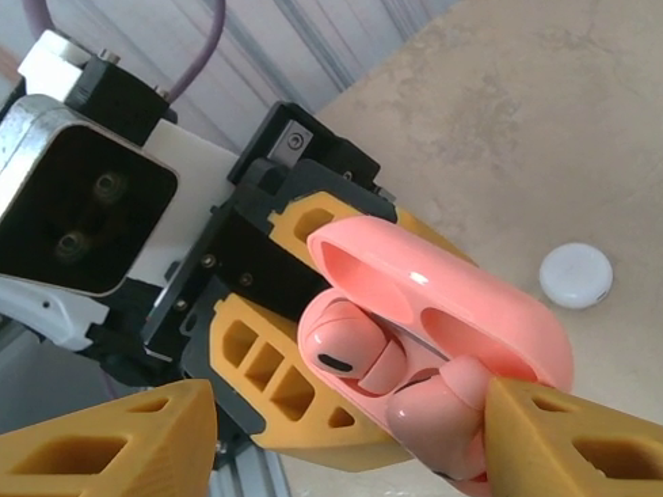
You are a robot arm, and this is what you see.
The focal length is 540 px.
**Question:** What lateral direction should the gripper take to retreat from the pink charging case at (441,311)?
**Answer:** left

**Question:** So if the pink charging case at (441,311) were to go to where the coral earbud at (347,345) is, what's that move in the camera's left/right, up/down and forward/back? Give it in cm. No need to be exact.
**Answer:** 2cm left / 1cm down / 1cm forward

